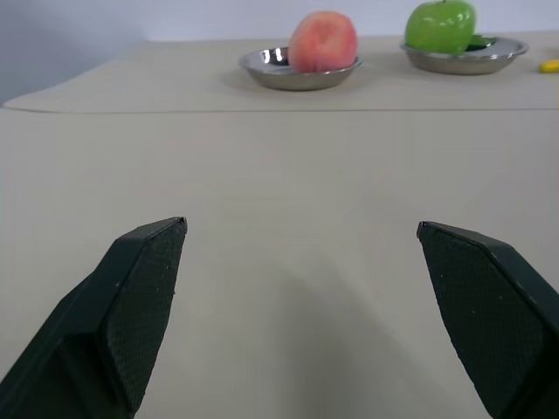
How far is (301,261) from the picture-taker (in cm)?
17.3

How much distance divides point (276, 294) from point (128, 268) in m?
0.10

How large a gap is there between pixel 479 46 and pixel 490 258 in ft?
1.65

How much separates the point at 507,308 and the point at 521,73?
1.595 ft

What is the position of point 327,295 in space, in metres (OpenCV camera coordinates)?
(0.021, 0.038, 0.155)

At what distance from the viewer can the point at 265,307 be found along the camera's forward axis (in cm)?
15.0

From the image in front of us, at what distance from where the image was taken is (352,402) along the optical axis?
11.1cm

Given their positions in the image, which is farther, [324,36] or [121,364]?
[324,36]

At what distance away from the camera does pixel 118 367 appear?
0.200 ft

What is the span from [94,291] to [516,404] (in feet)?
0.26

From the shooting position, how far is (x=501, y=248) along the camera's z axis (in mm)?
74

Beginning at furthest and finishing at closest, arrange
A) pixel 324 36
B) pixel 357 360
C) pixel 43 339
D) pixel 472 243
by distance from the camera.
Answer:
pixel 324 36 > pixel 357 360 > pixel 472 243 > pixel 43 339

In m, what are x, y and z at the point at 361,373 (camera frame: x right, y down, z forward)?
(0.029, 0.057, 0.120)

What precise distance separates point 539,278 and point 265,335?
0.10m

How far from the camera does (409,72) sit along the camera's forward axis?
1.518ft

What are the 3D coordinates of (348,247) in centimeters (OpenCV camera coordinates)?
(3.6, 1.9, 17.9)

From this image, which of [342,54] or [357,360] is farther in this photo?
[342,54]

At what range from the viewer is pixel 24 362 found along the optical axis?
0.174ft

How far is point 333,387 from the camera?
4.65 inches

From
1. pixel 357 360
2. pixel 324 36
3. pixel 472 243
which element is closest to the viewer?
pixel 472 243

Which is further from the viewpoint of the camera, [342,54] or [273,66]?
[273,66]

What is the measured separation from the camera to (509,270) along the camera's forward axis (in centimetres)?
6.7
